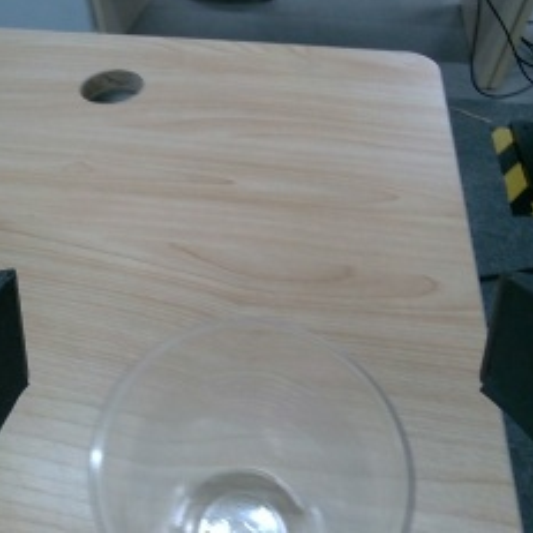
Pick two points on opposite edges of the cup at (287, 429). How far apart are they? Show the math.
Physical size ≈ 12.6 cm
Opposite edges: (98, 429), (402, 429)
Apparent size = 402 - 98 = 304 px
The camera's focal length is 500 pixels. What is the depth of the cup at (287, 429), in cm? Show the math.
Depth = focal length · physical size / apparent size = 500 · 12.6 / 304 = 20.7 cm
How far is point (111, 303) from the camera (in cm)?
25.7
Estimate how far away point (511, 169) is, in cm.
123.0
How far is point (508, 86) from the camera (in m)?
1.465
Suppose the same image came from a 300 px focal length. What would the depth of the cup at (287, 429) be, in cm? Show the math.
Depth = focal length · physical size / apparent size = 300 · 12.6 / 304 = 12.4 cm
